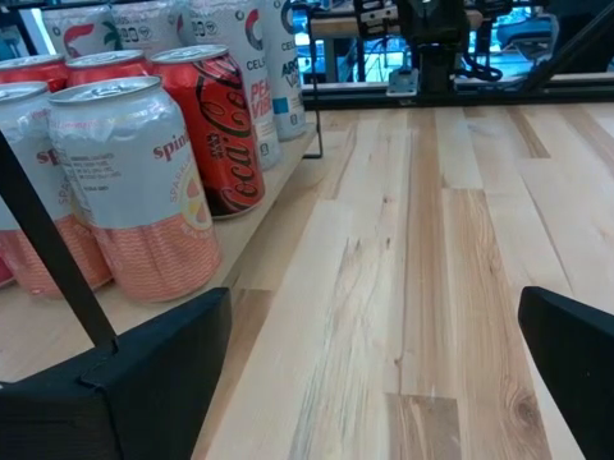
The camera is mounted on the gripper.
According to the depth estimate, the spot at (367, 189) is 0.472 metres from the camera.
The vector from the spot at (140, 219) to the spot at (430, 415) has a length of 0.200 metres.
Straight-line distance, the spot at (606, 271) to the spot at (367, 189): 0.247 metres.
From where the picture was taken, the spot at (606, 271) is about 0.313 metres away.
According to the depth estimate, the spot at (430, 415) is 0.234 metres from the camera.
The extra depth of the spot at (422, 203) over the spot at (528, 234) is 0.067 metres.
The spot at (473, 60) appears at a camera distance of 0.664 metres.
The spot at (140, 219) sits 0.237 metres from the camera.
